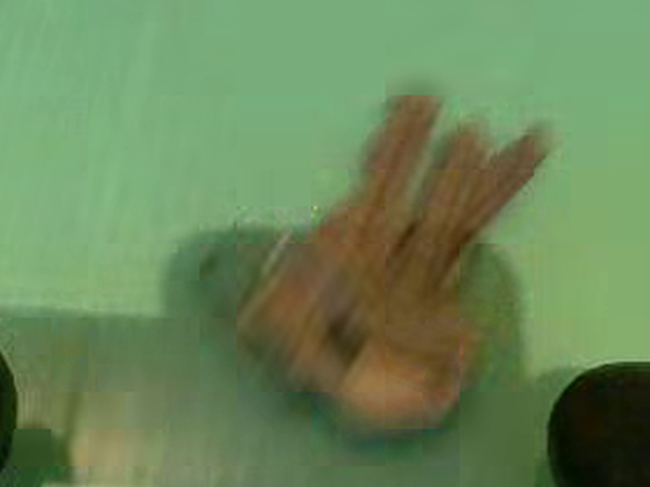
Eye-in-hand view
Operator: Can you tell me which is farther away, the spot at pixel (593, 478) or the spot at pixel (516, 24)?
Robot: spot at pixel (516, 24)
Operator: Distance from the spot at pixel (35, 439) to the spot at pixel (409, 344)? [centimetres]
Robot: 4.7
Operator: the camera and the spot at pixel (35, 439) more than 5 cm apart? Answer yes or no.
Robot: Yes
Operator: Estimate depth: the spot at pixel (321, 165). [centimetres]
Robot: 12.9
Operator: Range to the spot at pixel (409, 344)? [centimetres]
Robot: 11.2
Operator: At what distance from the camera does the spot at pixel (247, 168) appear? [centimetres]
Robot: 12.9
